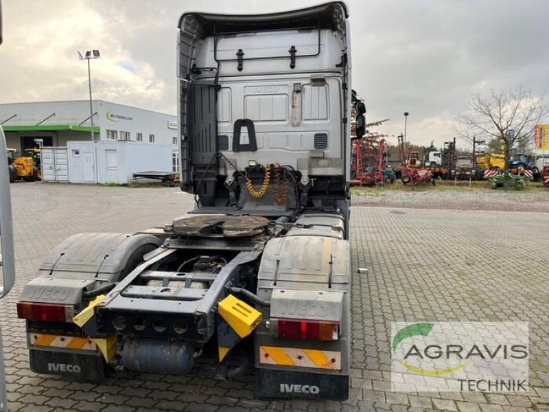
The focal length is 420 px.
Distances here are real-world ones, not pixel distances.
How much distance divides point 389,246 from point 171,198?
13.5m

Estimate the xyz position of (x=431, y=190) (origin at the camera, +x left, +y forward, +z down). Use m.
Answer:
(-9.37, 24.95, -0.92)

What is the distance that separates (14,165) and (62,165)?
4.80m

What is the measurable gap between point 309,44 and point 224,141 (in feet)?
5.42

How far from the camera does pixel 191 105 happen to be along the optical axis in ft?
18.3

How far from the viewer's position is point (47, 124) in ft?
133

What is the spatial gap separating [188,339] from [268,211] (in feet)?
9.44

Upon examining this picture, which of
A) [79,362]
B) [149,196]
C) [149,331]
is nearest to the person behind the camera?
[149,331]

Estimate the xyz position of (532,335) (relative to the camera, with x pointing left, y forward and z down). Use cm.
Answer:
(-272, 443, 136)

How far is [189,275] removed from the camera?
3.06 meters

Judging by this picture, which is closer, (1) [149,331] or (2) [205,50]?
(1) [149,331]

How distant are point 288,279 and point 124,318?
3.60 feet

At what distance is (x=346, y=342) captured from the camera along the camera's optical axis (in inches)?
107

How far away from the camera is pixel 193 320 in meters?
2.51

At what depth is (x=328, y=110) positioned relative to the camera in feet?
17.5

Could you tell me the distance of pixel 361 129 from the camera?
229 inches

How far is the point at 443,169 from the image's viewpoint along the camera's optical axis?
32.2m

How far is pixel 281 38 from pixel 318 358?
4168 millimetres

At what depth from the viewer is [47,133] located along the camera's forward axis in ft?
137

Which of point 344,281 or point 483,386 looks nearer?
point 344,281

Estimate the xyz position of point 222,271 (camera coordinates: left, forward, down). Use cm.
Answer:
(37, 304, 47)

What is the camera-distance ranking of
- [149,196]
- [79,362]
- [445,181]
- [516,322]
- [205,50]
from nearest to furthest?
1. [79,362]
2. [516,322]
3. [205,50]
4. [149,196]
5. [445,181]

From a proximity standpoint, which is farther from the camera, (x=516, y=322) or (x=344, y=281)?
(x=516, y=322)
